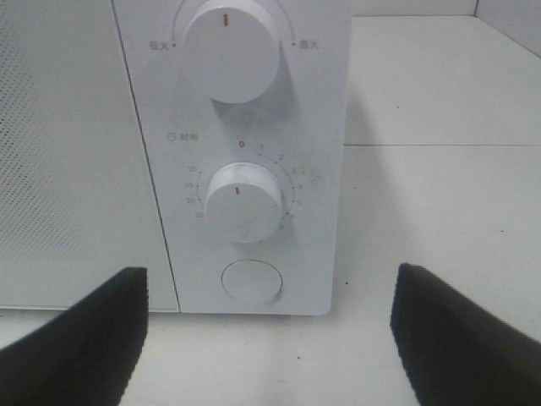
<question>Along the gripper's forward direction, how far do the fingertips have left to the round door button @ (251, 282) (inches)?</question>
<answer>4.3</answer>
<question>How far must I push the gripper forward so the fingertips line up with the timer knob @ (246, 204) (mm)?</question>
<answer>78</answer>
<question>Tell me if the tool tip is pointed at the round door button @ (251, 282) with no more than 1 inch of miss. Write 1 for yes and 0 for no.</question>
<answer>0</answer>
